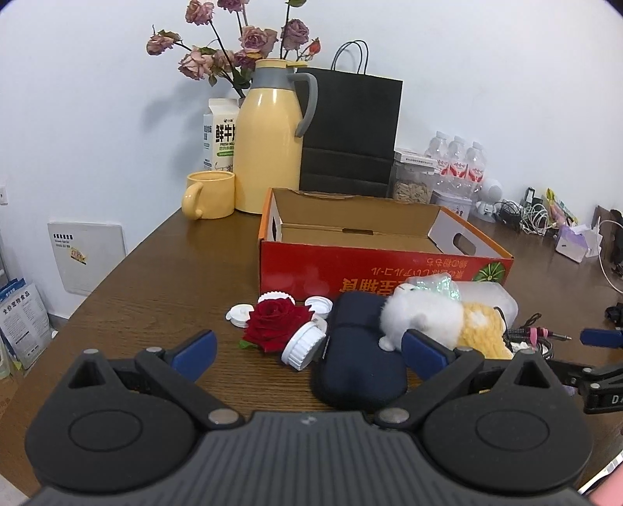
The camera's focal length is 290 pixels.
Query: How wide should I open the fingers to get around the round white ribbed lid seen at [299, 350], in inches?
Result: 0.9 in
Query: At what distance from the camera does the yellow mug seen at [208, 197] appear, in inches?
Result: 19.8 in
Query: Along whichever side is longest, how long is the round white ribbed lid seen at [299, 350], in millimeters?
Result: 38 mm
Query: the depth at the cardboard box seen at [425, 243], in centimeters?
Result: 51.9 cm
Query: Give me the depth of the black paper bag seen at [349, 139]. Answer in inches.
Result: 25.3 in
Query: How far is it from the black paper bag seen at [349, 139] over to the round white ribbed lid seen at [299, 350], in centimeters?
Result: 56.4 cm
